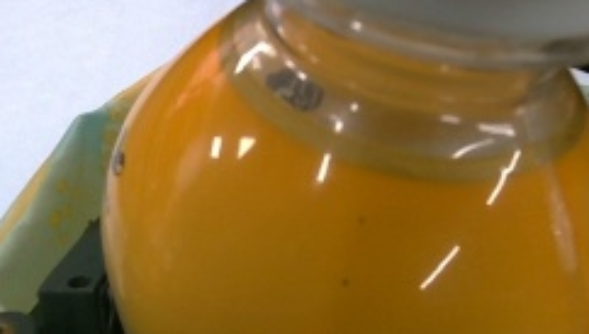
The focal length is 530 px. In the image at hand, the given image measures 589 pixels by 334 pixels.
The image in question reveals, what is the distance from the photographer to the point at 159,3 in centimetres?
33.1

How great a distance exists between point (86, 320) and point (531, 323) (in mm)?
57

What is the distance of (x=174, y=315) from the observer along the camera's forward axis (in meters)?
0.062

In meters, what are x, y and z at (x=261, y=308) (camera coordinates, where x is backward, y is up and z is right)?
(-0.058, -0.016, -0.004)

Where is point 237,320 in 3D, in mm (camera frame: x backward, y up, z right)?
(-59, -17, -7)

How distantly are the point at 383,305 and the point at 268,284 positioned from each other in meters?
0.013

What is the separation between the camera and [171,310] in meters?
0.062

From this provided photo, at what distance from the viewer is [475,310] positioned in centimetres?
5.8

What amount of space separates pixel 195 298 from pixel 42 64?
25.5cm

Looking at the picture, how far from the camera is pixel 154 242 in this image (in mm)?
63

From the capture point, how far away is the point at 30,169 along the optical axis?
0.222 metres

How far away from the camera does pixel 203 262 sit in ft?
0.197

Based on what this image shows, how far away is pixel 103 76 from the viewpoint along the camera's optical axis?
273mm

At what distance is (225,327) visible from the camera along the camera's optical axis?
0.194ft

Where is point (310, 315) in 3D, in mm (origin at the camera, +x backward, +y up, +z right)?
(-57, -16, 2)
